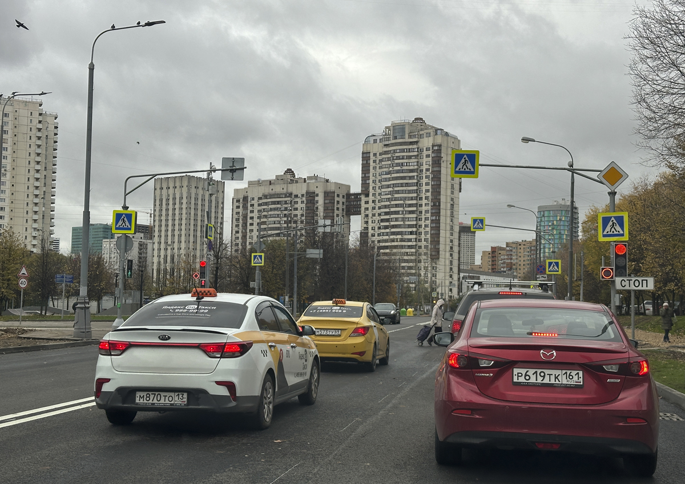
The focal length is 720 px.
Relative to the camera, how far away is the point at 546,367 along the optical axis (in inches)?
223

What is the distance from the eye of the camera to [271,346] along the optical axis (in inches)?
322

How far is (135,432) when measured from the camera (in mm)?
7625

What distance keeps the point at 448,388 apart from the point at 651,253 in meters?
40.5

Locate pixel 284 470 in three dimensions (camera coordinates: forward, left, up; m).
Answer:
(6.02, 0.48, -1.90)

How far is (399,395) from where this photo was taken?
11391 mm

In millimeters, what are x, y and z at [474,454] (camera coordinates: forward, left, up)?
(6891, -1254, -2021)

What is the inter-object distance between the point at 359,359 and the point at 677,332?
1059 inches

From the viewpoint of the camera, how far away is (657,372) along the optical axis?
15367 millimetres

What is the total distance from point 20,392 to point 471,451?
7050 millimetres

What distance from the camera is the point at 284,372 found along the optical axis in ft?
28.3

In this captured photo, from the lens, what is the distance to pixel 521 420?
5578mm

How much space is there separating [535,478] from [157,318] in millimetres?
4235

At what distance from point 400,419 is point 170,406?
3.02m

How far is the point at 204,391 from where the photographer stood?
23.5 feet

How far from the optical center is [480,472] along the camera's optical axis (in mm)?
6152

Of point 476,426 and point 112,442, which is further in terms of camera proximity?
point 112,442

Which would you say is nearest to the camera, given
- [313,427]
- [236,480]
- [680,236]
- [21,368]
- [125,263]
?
[236,480]

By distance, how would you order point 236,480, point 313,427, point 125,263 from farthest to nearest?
point 125,263 → point 313,427 → point 236,480

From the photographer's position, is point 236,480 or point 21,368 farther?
point 21,368

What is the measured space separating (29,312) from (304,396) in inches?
2922

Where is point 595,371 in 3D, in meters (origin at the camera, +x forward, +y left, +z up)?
(5.61, -1.96, -1.00)

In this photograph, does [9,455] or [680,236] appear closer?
[9,455]
